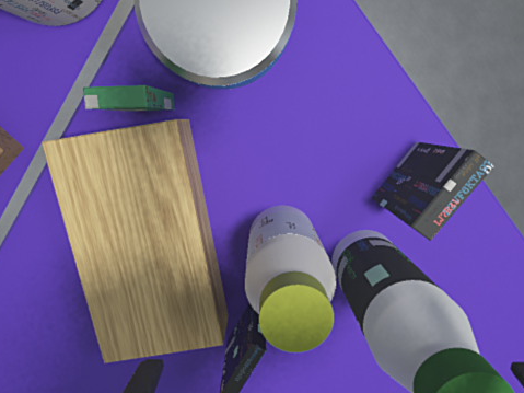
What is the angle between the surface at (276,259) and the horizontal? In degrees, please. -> 66°
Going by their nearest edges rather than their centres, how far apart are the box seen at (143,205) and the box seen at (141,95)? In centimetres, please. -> 0.7 centimetres
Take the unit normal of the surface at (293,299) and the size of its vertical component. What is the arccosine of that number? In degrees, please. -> 0°
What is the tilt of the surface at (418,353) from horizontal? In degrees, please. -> 71°
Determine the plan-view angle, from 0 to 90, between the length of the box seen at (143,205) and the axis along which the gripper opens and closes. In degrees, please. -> 81°
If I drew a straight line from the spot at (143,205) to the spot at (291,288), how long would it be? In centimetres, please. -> 10.5 centimetres
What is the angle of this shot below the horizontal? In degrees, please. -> 78°
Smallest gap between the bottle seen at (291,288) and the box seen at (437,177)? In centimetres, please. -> 4.3 centimetres
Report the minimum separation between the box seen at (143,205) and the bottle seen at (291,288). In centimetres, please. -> 2.4 centimetres
